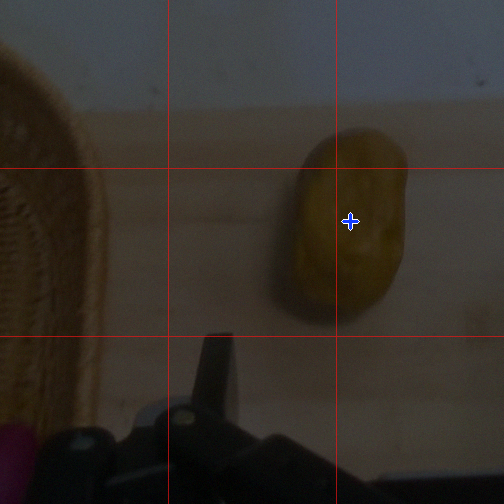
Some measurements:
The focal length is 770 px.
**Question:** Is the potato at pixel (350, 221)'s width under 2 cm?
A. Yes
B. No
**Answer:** B

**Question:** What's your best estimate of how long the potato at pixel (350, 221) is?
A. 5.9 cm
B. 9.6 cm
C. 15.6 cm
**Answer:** B

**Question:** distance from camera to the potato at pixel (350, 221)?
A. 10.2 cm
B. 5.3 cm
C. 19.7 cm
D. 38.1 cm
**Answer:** D

